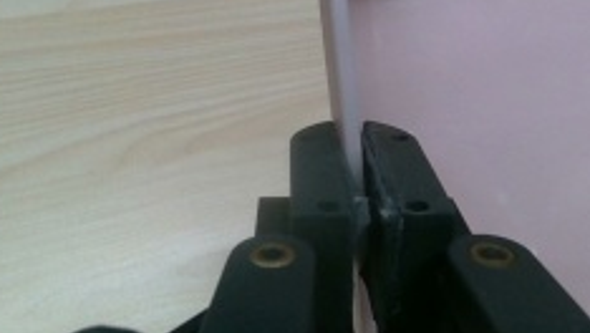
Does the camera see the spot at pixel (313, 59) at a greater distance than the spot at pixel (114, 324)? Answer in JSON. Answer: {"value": true}
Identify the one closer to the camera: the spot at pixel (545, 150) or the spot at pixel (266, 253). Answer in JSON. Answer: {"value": "spot at pixel (266, 253)"}
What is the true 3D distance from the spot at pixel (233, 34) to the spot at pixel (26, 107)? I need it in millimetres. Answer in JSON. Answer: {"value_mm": 117}
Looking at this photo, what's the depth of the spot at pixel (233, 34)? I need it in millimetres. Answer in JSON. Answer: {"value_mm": 311}
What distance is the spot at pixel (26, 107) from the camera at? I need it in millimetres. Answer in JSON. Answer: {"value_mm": 281}
